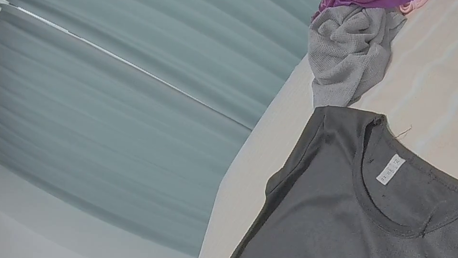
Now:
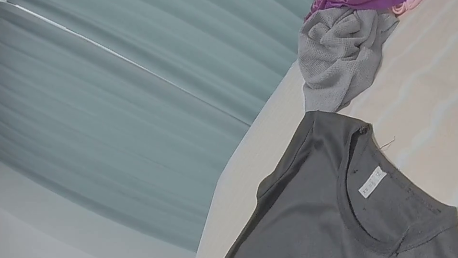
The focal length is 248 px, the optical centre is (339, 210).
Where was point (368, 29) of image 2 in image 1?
[377, 26]
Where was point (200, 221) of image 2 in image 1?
[201, 226]
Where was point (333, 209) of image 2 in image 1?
[349, 198]
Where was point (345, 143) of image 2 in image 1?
[359, 135]
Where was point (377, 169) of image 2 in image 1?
[395, 157]
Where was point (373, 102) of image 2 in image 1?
[385, 95]
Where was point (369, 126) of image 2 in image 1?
[383, 117]
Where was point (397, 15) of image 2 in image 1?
[405, 14]
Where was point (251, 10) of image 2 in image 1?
[253, 14]
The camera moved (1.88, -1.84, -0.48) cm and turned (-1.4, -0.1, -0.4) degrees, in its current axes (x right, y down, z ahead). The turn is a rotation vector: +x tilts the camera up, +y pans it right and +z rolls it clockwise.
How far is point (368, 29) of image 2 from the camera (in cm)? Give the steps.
In image 1: (377, 26)
Lens distortion: too large to triangulate
Depth ≈ 35.2 cm
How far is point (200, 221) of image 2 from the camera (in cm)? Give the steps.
In image 1: (201, 226)
Lens distortion: too large to triangulate
Depth ≈ 228.0 cm
